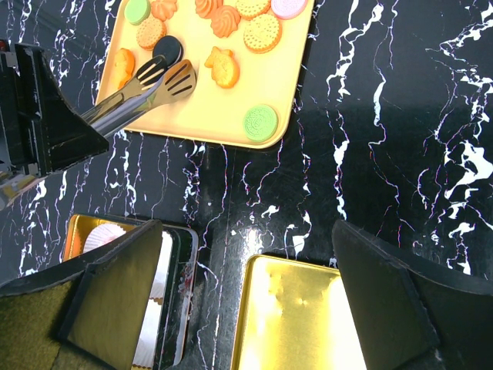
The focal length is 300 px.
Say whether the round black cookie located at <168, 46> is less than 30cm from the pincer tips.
Nope

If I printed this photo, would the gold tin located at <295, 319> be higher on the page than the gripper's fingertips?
Nope

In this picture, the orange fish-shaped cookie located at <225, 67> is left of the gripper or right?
Left

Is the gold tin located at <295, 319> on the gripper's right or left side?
Right

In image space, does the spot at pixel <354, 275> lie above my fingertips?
Nope

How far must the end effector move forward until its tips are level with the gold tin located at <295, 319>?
Approximately 2.1cm

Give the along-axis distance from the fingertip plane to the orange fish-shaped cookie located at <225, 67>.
Approximately 27.6cm

